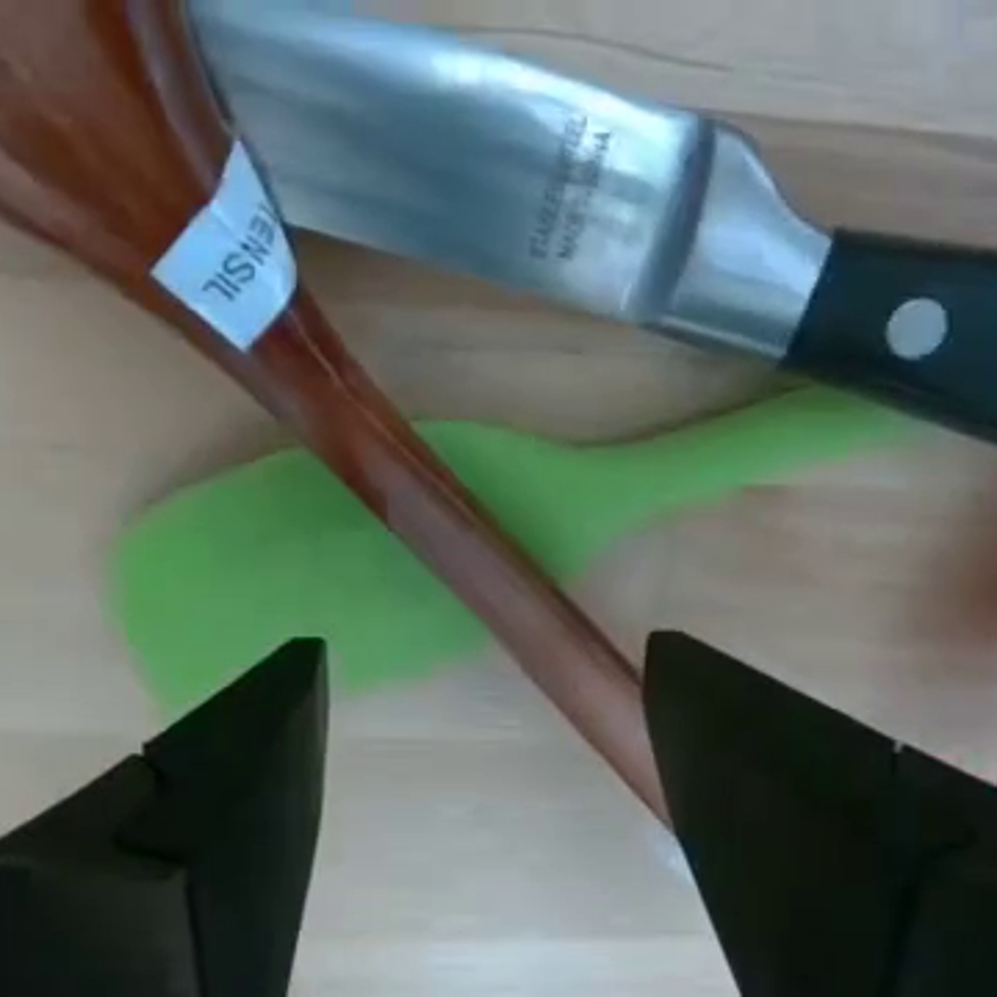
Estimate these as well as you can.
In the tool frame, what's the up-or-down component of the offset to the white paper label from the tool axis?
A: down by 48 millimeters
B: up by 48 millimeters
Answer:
B
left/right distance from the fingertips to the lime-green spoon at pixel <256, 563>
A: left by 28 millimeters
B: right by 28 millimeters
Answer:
A
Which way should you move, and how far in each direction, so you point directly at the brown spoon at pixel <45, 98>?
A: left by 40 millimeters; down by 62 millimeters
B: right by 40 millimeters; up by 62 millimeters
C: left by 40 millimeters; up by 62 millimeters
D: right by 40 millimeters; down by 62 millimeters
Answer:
C
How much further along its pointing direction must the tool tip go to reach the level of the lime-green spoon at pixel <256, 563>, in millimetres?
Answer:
12 millimeters
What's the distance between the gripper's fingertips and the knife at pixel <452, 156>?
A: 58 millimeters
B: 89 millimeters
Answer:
A
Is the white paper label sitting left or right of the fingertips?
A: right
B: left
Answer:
B
